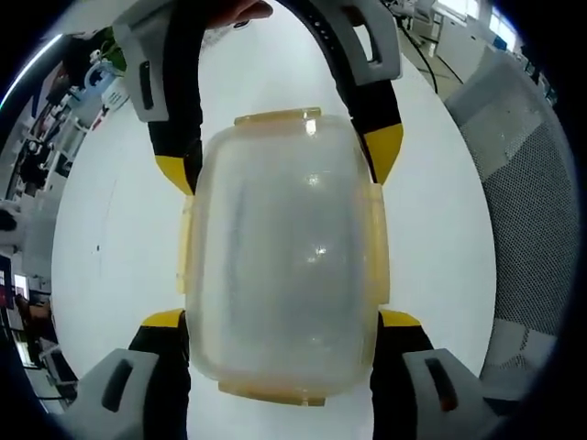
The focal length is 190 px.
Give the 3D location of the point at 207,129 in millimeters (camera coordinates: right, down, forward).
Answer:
(-109, -124, 224)

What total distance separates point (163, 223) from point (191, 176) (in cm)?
13.5

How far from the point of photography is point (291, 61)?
9.60 inches

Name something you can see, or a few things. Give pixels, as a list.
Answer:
- clear food container (282,265)
- white table (110,247)
- grey mesh screen (531,220)

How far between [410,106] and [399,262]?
7.98 inches

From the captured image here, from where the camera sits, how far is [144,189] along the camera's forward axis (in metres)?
0.221

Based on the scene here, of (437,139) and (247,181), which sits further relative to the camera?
(437,139)

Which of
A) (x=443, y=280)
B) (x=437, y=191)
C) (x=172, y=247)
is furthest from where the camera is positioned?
(x=172, y=247)

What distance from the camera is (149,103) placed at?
61mm

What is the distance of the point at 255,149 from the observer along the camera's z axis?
0.140 meters

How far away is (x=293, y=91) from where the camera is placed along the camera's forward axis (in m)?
0.218

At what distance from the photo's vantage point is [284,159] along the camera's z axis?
13.7 centimetres

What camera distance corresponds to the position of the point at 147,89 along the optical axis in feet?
0.181

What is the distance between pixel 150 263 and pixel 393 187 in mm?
278

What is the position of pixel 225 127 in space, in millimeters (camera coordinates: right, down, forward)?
(-81, -120, 218)

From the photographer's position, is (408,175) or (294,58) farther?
(294,58)

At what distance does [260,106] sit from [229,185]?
0.145 m

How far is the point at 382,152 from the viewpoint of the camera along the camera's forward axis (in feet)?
0.277
